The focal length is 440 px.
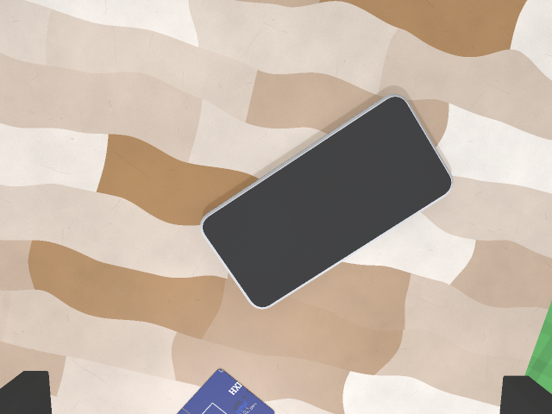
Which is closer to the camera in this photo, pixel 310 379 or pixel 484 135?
pixel 484 135

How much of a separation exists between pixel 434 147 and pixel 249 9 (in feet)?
0.482

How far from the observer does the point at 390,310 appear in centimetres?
30.7

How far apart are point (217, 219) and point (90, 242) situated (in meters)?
0.089

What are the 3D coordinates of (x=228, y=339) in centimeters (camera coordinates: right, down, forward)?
(-3.4, 9.3, 30.8)

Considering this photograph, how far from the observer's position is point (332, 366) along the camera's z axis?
313 mm

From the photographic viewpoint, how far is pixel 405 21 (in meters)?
0.279

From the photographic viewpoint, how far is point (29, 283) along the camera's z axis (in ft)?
0.984

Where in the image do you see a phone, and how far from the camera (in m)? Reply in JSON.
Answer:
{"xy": [328, 202], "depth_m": 0.287}

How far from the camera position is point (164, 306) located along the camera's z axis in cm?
30.4

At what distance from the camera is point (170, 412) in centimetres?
31.6

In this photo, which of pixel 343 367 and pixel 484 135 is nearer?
pixel 484 135

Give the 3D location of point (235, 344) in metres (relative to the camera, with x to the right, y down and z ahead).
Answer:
(-0.029, 0.097, 0.309)

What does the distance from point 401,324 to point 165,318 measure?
16.6 cm

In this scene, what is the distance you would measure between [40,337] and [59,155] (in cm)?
12.8

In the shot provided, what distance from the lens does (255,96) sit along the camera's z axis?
11.18 inches

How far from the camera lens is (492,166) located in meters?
0.293
